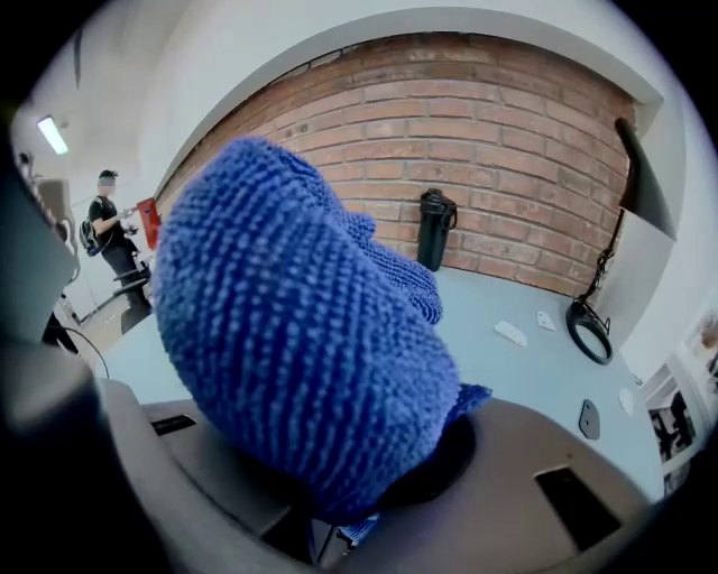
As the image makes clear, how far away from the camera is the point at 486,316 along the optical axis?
300mm

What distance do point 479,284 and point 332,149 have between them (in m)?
0.601

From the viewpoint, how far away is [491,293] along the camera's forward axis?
370mm

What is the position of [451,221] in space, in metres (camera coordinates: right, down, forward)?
(0.228, -0.158, 0.374)

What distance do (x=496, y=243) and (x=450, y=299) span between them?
241 mm

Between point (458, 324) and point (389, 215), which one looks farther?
point (389, 215)

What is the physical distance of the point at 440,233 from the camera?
395 millimetres

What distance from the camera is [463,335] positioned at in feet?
0.872

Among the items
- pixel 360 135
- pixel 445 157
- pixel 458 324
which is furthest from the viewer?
pixel 360 135

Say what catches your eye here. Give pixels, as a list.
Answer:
- blue cloth [304, 336]

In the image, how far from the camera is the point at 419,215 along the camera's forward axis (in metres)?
0.457

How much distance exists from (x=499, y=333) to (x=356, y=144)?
605 millimetres

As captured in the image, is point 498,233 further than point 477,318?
Yes

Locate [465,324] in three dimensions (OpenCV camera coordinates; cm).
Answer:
(20.1, 7.5, 28.8)

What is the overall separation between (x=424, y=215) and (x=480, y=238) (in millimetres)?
184

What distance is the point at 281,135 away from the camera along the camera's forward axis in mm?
487

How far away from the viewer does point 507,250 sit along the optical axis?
15.32 inches

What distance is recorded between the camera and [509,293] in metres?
0.365
